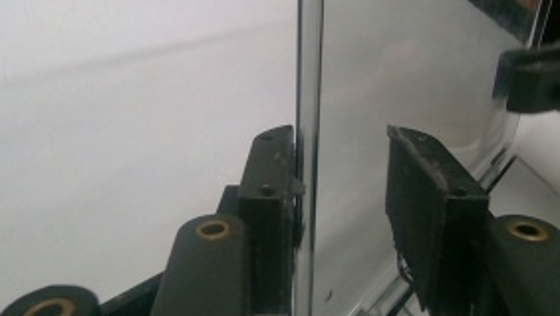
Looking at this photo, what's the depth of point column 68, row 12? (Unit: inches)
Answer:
9.2 in
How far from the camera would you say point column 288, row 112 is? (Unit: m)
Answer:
0.249 m
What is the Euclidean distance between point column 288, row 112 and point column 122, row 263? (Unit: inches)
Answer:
5.0 in
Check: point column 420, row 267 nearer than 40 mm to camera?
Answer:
No
